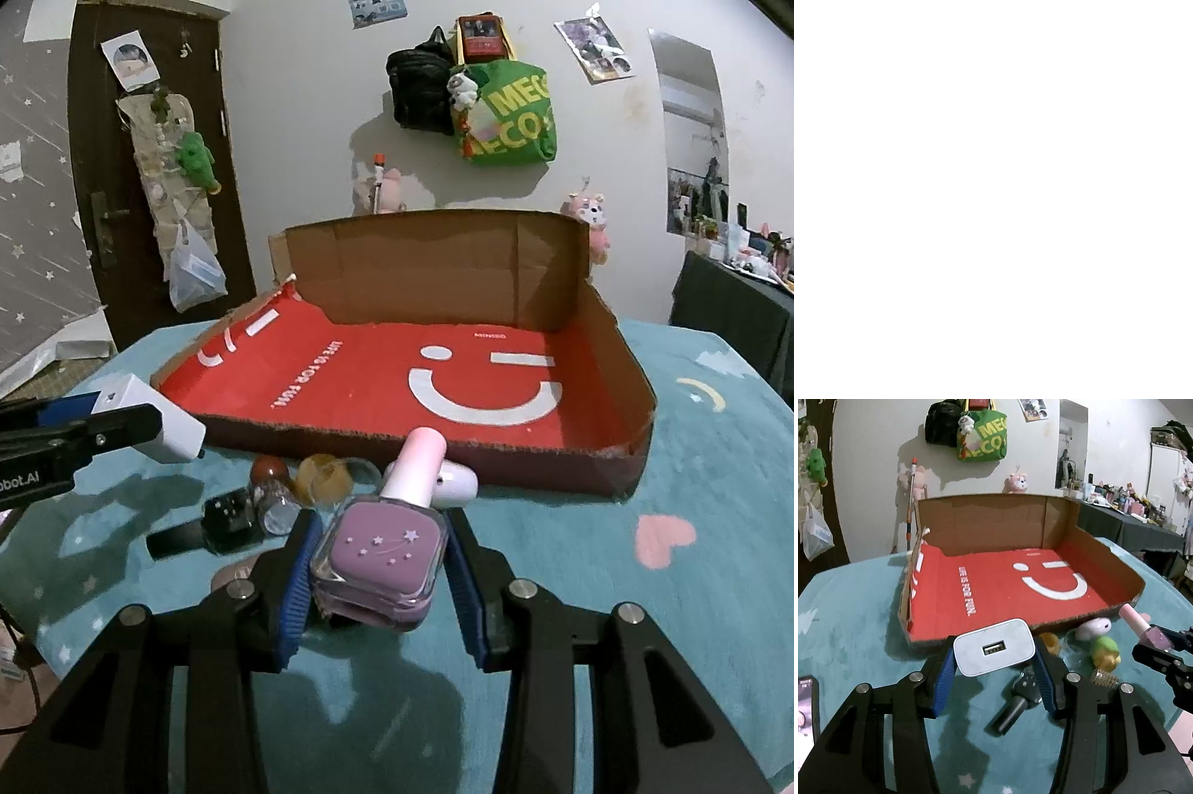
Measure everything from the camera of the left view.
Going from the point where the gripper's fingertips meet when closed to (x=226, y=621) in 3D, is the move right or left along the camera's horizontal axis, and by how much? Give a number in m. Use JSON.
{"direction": "left", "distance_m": 0.029}

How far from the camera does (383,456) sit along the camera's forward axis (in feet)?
0.709

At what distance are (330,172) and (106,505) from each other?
4.681 ft

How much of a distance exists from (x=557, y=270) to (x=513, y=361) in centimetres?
12.1

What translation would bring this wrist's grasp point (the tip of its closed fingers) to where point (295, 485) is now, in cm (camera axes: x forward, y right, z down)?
(8.8, -5.6, 0.7)

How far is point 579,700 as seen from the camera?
0.338 feet

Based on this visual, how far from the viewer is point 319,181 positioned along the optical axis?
1.294 m

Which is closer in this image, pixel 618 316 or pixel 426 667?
pixel 426 667

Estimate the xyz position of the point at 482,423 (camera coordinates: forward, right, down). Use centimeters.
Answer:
(27.2, 6.3, 1.9)

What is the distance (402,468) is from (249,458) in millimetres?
176

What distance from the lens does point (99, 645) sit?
0.143ft

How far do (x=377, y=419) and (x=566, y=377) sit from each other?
17.7cm

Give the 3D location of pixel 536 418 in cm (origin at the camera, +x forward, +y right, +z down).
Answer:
(27.1, 10.6, 1.5)

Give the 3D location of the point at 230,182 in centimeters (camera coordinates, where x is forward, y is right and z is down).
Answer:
(131.3, -70.3, -94.7)

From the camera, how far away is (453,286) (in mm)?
414

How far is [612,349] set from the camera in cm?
23.7

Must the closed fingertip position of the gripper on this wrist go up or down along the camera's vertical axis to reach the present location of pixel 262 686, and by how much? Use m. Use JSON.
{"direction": "down", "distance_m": 0.081}

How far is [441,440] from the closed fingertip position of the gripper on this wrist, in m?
0.040

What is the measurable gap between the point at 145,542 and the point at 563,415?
31.6 cm

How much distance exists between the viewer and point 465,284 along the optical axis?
40.8cm

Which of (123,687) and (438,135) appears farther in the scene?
(438,135)

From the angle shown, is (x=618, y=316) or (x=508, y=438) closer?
(x=508, y=438)

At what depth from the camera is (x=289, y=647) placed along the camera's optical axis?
64 mm

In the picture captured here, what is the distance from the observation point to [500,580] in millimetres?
78

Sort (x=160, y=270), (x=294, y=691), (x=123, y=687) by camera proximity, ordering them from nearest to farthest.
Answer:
(x=123, y=687), (x=294, y=691), (x=160, y=270)

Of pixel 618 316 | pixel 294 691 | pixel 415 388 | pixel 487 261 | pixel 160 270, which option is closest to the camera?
pixel 294 691

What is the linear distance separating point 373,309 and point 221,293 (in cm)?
97.1
